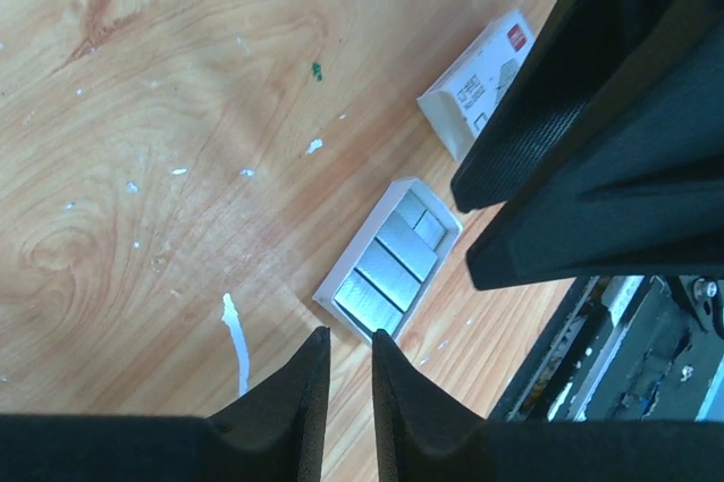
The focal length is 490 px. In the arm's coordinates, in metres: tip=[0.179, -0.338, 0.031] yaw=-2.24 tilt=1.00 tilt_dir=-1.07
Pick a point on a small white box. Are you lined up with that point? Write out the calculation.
Small white box: at (457, 102)
Where the gripper would land if it went straight down: (313, 330)
Gap right in the picture ≈ 0.047 m
Gap up in the picture ≈ 0.083 m
Picture right, in the arm's axes = (cos(yaw), sin(yaw)) = (cos(-2.24), sin(-2.24)) = (-0.620, -0.784)
Picture up, in the arm's axes = (-sin(yaw), cos(yaw)) = (0.784, -0.620)
Move = gap right × picture right + gap up × picture up = 0.047 × (-0.620, -0.784) + 0.083 × (0.784, -0.620) = (0.036, -0.088) m
New position = tip + move = (0.179, -0.338) + (0.036, -0.088) = (0.215, -0.426) m
Length of the move = √(0.036² + (-0.088)²) = 0.095 m
Lined up (within 0.02 m)? 0.095 ≥ 0.02, so no
